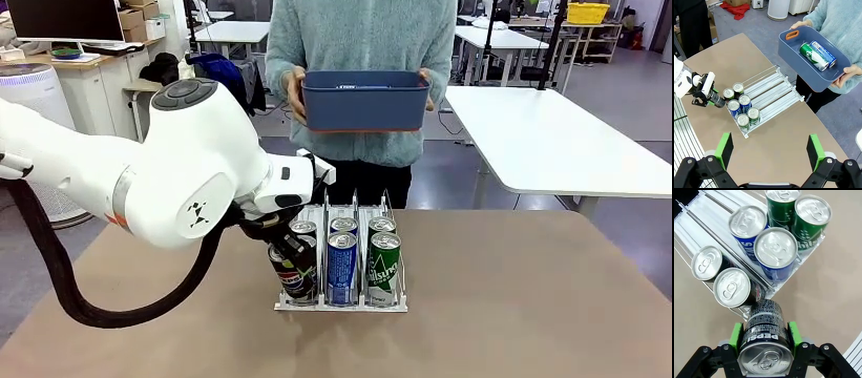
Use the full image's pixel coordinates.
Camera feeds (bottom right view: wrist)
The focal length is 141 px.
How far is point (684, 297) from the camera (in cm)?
31.5
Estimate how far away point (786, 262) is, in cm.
16.1
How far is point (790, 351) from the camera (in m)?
0.102
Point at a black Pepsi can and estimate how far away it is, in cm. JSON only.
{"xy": [764, 340], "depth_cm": 10.2}
